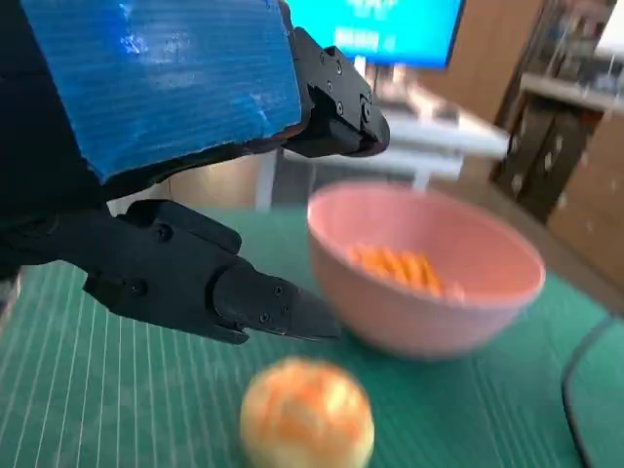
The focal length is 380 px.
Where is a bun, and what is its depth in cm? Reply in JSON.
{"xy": [307, 414], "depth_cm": 19.5}
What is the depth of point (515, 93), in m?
2.981
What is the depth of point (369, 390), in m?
0.282
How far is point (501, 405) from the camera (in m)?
0.293
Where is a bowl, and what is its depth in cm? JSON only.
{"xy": [429, 312], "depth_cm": 24.5}
